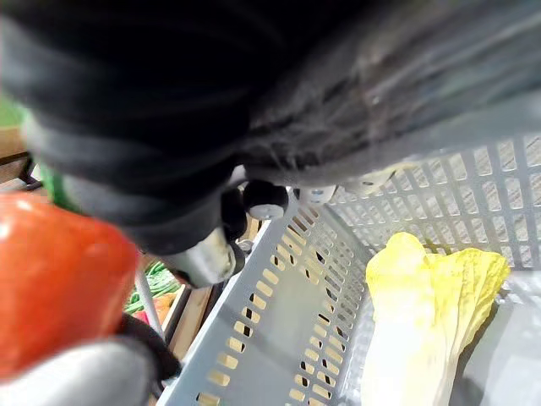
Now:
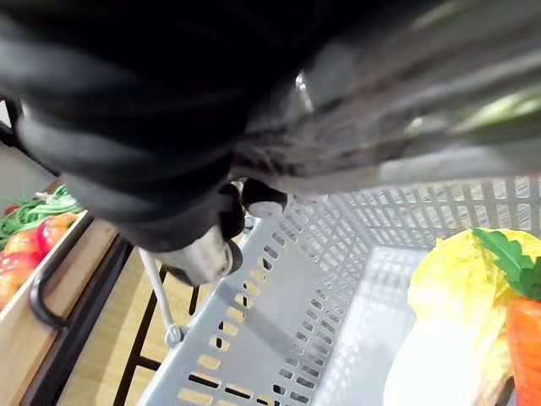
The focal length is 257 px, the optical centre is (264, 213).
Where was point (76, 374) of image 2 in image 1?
out of view
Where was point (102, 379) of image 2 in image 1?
out of view
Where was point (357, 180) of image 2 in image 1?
moved
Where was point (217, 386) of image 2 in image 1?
out of view
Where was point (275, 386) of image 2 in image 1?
out of view
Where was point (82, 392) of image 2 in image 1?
out of view
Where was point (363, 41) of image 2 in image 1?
on the gripper
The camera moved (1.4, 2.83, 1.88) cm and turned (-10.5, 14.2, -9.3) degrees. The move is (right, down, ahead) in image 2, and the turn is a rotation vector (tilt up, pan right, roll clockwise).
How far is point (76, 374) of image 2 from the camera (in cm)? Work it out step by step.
Same point in image 1: out of view, so can't triangulate
Depth by eye ≈ 34.2 cm
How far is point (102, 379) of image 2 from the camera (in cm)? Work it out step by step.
Same point in image 1: out of view, so can't triangulate
Depth by eye ≈ 36.4 cm
